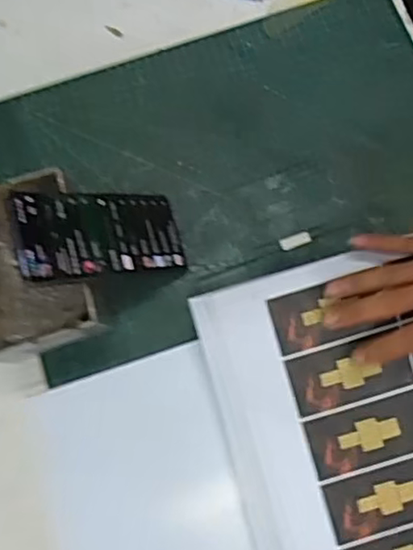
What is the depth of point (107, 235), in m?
0.511
